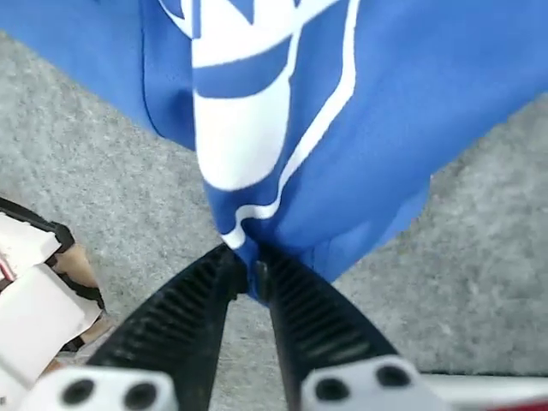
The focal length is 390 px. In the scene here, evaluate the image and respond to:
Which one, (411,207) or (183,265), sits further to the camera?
(183,265)

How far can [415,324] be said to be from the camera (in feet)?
0.658

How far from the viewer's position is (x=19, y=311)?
0.186 metres

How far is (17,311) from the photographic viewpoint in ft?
0.607

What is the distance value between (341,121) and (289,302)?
0.063 metres

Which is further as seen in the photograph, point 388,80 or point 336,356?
point 388,80

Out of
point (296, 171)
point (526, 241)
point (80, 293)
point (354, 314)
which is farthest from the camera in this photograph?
point (80, 293)

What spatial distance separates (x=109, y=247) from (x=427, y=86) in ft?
0.596

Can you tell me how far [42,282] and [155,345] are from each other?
14.4 cm

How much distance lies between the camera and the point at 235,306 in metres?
0.224

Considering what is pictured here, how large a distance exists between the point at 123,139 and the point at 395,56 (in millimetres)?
121

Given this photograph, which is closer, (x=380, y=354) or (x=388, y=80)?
(x=380, y=354)

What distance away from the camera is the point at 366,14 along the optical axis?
11.6 cm

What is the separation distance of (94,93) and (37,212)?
9.1 cm

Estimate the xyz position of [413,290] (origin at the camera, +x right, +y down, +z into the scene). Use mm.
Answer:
(69, 44, 188)

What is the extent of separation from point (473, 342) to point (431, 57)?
15.1 cm

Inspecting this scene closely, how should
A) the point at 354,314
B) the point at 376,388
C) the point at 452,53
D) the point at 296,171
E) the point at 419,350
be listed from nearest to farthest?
the point at 376,388, the point at 354,314, the point at 452,53, the point at 296,171, the point at 419,350

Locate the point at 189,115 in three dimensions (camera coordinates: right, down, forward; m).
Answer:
(-0.032, -0.034, 0.155)

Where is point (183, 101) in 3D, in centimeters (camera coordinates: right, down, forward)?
(-3.3, -3.8, 15.1)

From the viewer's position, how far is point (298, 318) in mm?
97

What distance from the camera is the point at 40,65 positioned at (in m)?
0.165

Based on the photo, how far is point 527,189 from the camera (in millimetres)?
148

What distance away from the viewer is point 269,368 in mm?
251
